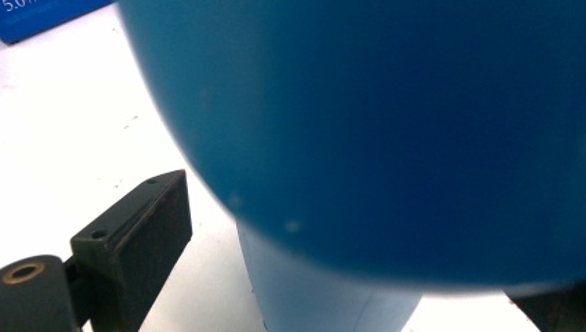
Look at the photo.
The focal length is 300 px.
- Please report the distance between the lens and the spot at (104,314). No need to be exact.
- 64mm.
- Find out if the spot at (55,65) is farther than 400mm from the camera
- No.
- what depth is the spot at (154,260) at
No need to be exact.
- 76mm.
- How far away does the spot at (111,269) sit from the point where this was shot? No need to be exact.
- 61mm.
